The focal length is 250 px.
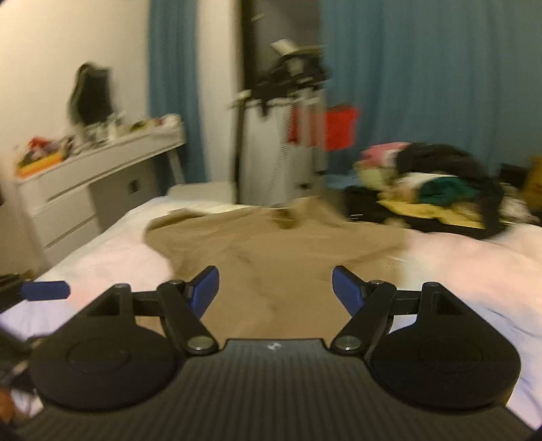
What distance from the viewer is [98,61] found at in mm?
1145

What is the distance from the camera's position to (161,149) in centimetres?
154.6

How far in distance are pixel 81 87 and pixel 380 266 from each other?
1.749 meters

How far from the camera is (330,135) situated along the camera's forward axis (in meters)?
1.103

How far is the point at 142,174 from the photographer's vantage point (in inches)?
71.43

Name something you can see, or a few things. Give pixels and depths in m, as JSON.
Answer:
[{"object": "white dresser", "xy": [84, 189], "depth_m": 1.009}]

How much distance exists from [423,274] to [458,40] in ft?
4.728

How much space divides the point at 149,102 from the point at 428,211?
2.014 metres

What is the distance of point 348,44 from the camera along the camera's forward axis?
1.152m

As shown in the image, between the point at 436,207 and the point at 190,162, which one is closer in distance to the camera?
the point at 436,207

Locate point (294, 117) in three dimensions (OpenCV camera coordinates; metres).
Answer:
(0.086, -0.411, 1.042)

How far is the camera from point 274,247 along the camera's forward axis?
419 millimetres

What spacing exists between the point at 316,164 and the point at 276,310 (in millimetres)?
988

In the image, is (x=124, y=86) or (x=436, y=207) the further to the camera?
(x=124, y=86)

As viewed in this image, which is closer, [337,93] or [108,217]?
[337,93]

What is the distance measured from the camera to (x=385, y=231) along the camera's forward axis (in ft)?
1.378

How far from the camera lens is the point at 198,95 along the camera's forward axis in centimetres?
167.5

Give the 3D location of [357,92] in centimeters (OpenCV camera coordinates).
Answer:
(46.7, -67.3, 125.3)
